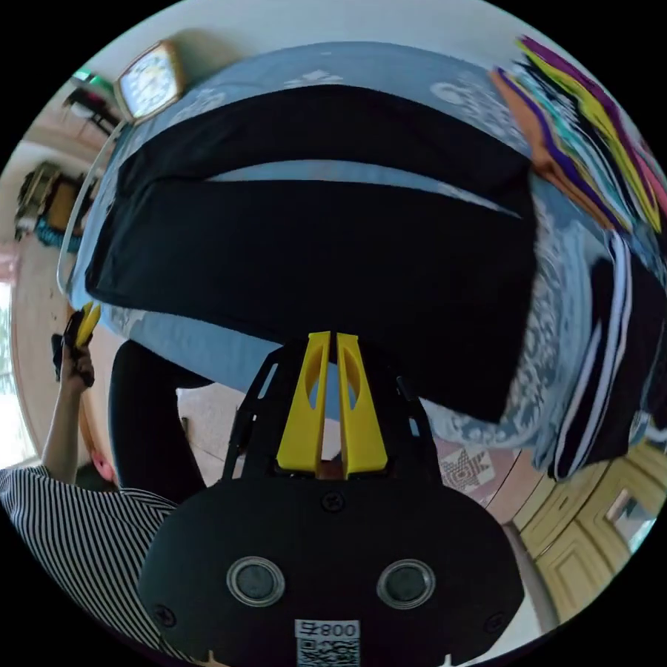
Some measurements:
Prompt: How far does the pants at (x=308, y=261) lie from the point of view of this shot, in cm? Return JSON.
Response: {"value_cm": 27.9}

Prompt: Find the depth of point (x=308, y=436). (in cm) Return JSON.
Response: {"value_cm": 6.5}

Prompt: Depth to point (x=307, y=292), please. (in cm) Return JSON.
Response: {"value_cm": 27.9}

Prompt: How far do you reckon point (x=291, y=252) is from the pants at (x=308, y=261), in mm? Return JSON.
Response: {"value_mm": 29}

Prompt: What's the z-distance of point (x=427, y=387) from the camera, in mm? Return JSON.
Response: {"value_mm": 259}

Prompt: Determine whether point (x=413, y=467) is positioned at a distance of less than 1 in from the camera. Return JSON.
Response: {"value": false}

